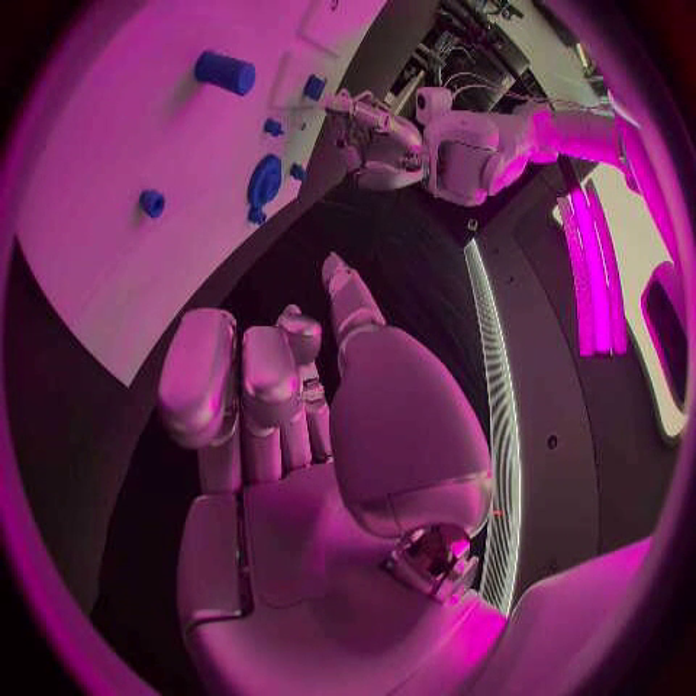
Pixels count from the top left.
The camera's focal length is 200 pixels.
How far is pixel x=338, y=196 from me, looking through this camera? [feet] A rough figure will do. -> 4 feet
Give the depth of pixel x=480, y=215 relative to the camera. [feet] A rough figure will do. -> 7 feet
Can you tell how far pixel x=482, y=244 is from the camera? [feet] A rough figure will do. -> 7 feet
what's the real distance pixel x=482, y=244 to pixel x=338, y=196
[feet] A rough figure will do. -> 7 feet
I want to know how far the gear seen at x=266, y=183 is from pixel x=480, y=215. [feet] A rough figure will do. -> 10 feet
